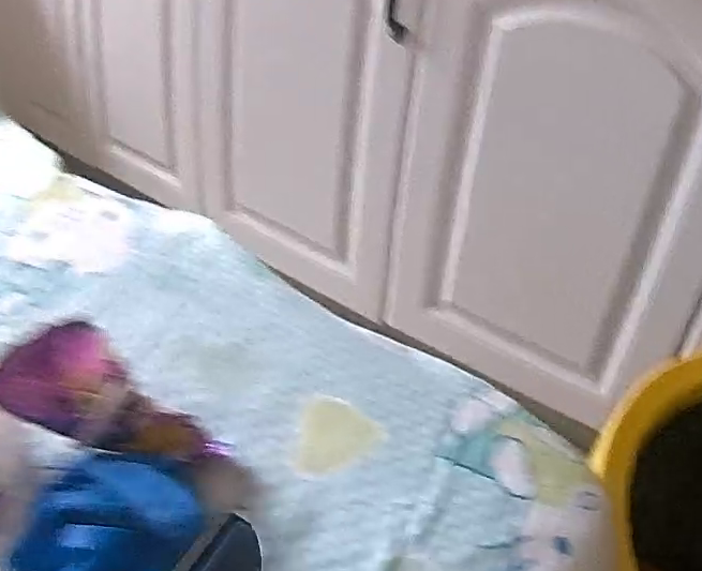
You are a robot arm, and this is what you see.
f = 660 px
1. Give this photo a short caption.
Colourful items on a printed cloth by cupboards
2. Does the white cupboard doors at (576, 176) lie farther from the camera than the point at (104, 529)?
Yes
3. How far is the purple shiny wrapper at (93, 390) from me, looking through this camera? Reply in plain English.
I'd estimate 0.203 m.
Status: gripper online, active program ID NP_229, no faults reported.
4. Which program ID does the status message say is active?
The active program ID is NP_229.
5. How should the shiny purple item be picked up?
Grip it gently, since it looks light and could crumple if squeezed hard.
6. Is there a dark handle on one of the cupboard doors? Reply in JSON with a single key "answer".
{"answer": "yes"}
